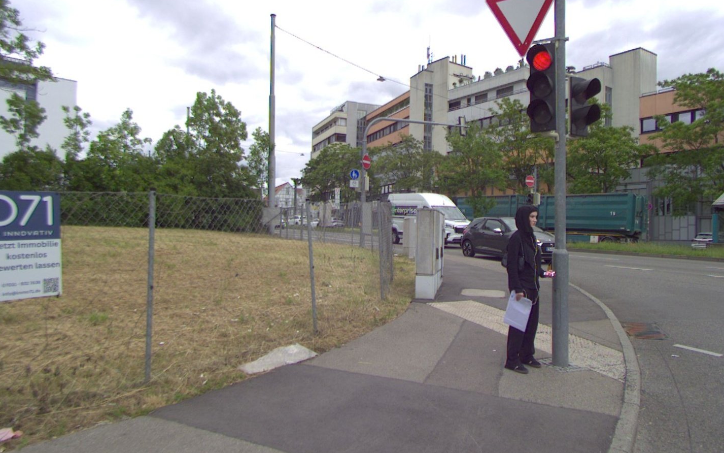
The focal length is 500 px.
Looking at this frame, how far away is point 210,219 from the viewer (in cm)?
2351

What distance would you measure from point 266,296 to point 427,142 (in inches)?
2913

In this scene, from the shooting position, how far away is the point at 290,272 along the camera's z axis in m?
9.32

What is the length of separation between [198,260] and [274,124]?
1853cm

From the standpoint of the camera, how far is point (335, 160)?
74341 mm

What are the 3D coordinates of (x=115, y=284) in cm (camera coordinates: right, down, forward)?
(-337, 76, 689)

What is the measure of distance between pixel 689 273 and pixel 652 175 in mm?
35709

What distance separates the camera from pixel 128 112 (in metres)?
24.0

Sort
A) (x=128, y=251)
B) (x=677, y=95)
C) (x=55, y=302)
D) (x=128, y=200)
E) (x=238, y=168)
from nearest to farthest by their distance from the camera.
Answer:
(x=55, y=302), (x=128, y=251), (x=128, y=200), (x=238, y=168), (x=677, y=95)

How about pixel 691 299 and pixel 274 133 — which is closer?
pixel 691 299

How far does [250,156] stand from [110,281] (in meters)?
20.3

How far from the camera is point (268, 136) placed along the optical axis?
26696mm

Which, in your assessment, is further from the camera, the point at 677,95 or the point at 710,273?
the point at 677,95

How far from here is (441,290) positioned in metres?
8.71

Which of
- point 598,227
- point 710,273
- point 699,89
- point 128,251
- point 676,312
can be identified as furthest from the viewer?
point 699,89

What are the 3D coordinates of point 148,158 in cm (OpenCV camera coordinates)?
(-1048, -323, 2473)

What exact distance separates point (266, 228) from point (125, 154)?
7663 millimetres

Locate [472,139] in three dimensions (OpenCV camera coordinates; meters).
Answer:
(6.87, -5.17, 31.22)

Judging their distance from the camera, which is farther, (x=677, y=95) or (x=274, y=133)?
(x=677, y=95)

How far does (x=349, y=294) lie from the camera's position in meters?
7.61

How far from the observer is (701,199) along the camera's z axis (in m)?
39.6

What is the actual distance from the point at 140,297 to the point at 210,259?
353cm

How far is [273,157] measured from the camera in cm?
2676
